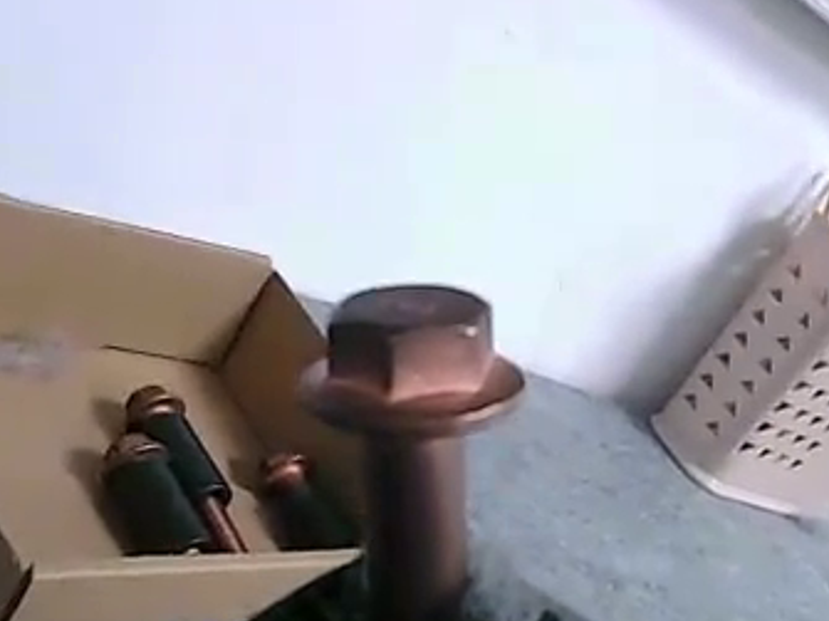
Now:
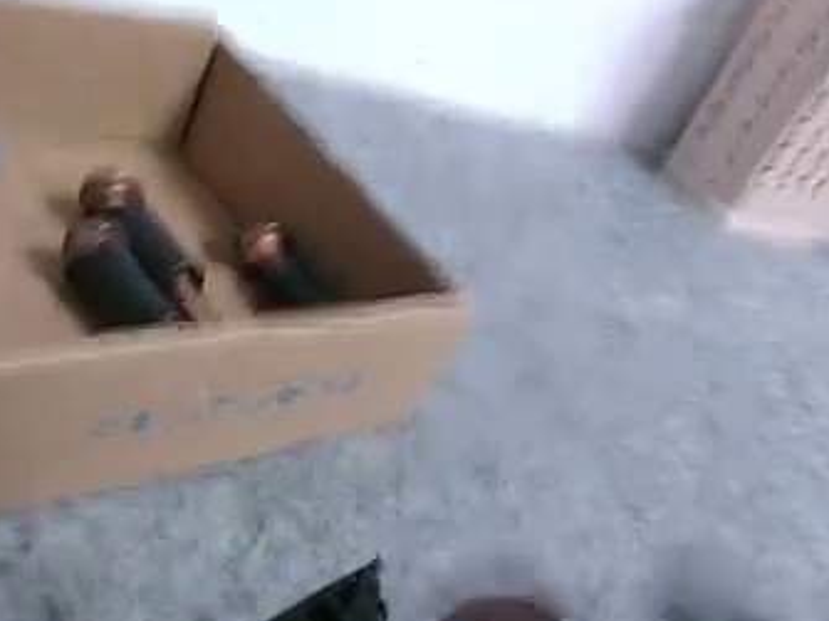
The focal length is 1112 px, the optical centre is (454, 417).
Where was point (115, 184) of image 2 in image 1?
[161, 404]
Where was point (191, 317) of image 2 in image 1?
[224, 542]
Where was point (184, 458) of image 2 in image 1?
out of view
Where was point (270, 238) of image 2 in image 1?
[295, 469]
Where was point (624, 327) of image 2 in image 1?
[613, 579]
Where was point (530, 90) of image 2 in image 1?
[539, 342]
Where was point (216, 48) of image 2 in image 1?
[266, 284]
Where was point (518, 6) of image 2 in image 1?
[537, 269]
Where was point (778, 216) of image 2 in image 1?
[759, 483]
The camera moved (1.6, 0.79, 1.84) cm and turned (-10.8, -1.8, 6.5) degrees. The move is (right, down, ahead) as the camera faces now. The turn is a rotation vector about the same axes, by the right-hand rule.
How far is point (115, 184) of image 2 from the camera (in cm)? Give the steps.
Match in image 1: (161, 404)
Lens distortion: small
Corrected for the turn = (161, 404) rotated by (10.8, 1.8, -6.5) degrees = (182, 225)
Parallax in x = 182 - 115 = 67 px
Pixels from centre = 182 - 454 = -272 px
Depth = (focal length * move right - pixels from centre * move ahead) / parallax = (1112 * 1.6 - (-272) * 1.84) / 67 = (1779.2 - (-500.48)) / 67 = 2279.68 / 67 = 34.0 cm
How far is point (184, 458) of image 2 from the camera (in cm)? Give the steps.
Match in image 1: out of view, so can't triangulate
Estimated depth ~ 28.4 cm
